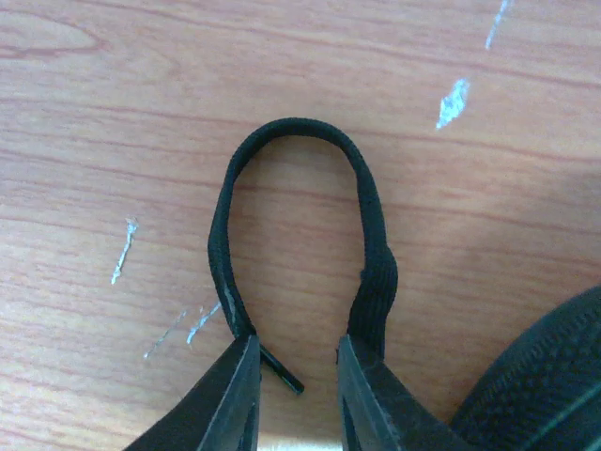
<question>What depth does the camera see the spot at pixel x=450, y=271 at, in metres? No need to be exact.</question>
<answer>0.10 m</answer>
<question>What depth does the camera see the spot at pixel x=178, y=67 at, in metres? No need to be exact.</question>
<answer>0.10 m</answer>
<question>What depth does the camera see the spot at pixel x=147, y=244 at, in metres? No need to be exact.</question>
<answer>0.10 m</answer>
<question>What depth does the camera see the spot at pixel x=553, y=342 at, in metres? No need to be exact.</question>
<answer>0.08 m</answer>
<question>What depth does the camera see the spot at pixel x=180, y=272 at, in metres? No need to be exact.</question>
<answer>0.10 m</answer>
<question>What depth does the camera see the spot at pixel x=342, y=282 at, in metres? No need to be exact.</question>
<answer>0.10 m</answer>
